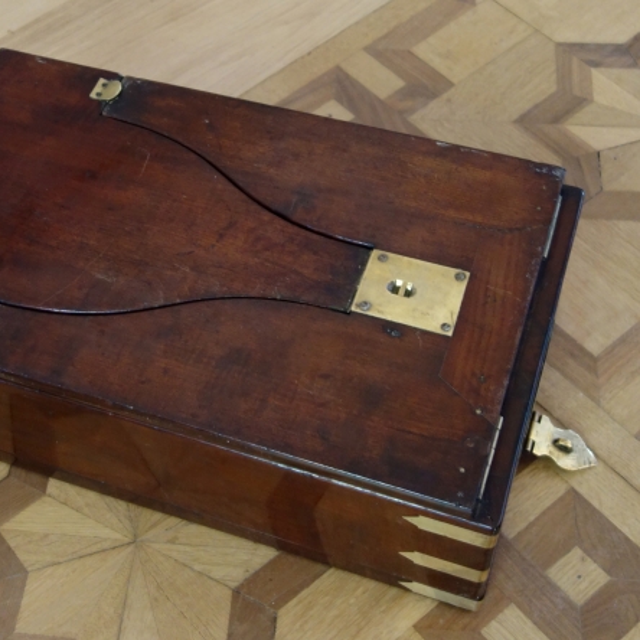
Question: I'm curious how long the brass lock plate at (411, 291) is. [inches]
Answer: about 2.7in

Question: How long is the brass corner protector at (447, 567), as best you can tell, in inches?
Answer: about 2.4in

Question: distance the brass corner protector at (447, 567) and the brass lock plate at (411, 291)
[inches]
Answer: about 7.3in

